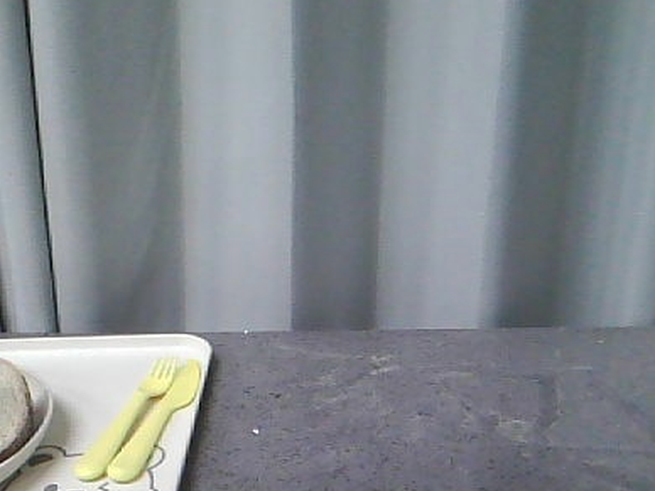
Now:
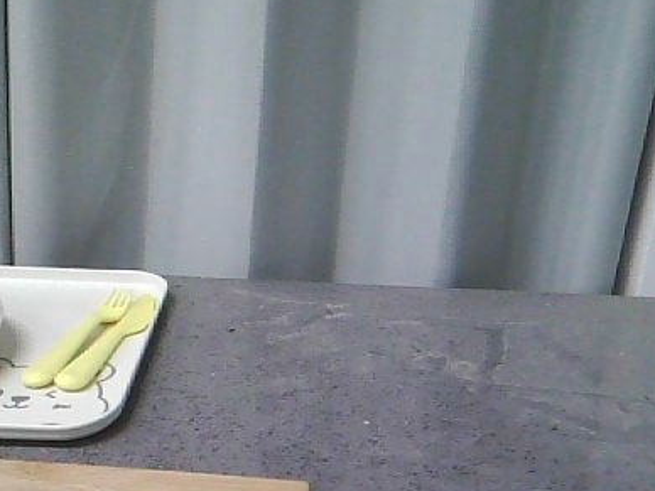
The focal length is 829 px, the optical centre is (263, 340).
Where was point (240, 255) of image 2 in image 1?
[282, 304]
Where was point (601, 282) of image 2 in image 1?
out of view
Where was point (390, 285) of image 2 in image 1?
[436, 326]
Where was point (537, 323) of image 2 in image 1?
[590, 366]
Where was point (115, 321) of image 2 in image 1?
[162, 394]
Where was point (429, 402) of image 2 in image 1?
[483, 472]
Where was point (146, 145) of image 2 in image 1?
[180, 203]
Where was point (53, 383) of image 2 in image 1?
[105, 474]
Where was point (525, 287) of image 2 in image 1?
[575, 322]
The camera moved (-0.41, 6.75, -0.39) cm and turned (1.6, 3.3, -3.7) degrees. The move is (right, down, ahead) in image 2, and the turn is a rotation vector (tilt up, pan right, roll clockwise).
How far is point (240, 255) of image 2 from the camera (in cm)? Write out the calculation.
Same point in image 1: (282, 304)
Lens distortion: small
Without the rotation = (282, 304) rotated by (-1.6, -3.3, 3.7) degrees = (236, 327)
Parallax in y = 327 - 255 = 72 px
Pixels from centre = 327 - 340 = -13 px
Depth = (focal length × move down - pixels from centre × move ahead) / parallax = (829 × 6.75 - (-13) × (-0.39)) / 72 = (5595.75 - 5.07) / 72 = 5590.68 / 72 = 77.6 cm
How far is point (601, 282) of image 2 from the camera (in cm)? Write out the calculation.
Same point in image 1: out of view, so can't triangulate
Estimated depth ≈ 74.6 cm
